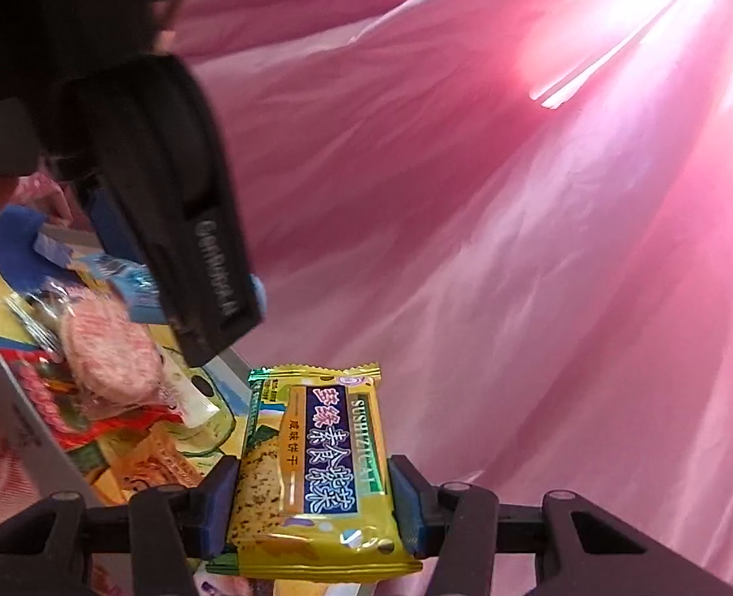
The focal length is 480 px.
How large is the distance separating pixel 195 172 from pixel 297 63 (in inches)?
12.91

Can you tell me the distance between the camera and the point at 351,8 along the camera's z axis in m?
0.452

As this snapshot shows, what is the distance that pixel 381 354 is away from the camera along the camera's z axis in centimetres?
42.2

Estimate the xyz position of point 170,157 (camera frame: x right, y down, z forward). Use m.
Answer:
(-0.043, -0.033, 0.100)

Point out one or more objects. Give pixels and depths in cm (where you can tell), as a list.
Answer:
- box [49,453]: 16.3 cm
- yellow biscuit packet [316,472]: 12.3 cm
- clear-wrapped pink round snack [107,355]

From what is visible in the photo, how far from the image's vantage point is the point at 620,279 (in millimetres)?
394

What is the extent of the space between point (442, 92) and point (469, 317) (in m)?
0.274

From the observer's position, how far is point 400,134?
1.778ft

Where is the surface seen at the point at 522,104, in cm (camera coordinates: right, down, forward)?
(21.3, -26.2, 59.0)

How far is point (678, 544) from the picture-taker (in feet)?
1.185

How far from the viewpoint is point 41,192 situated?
1.128ft

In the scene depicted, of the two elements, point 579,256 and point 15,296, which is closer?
point 15,296

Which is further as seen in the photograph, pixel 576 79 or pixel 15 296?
pixel 576 79

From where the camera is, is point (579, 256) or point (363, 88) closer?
point (579, 256)

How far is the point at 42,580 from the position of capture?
4.7 centimetres

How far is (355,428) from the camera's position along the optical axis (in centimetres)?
13.8

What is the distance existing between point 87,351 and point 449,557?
234mm

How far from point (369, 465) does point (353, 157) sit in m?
0.457
